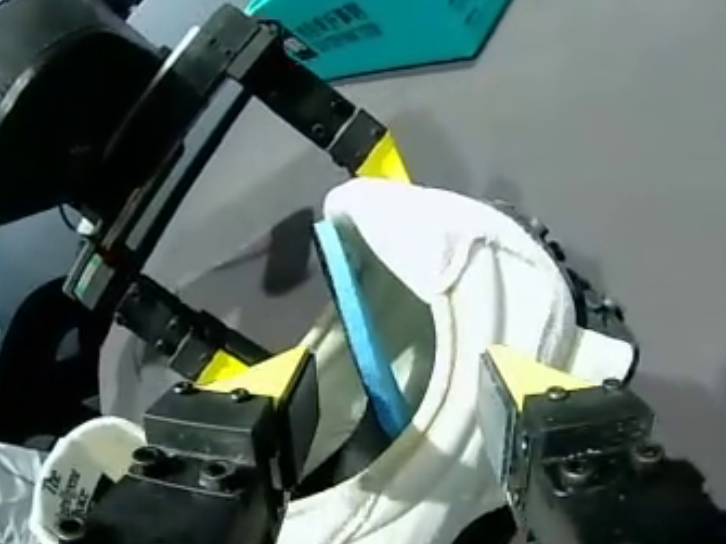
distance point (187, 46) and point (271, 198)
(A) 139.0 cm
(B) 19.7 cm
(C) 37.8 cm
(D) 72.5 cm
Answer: C
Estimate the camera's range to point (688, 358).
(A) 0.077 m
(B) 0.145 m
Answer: B
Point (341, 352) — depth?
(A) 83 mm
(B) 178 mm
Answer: B
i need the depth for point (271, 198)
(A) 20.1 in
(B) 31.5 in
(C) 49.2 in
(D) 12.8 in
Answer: A
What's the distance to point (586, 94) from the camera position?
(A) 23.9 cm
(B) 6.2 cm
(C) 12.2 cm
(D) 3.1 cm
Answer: A
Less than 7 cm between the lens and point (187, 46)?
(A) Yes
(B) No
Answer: B
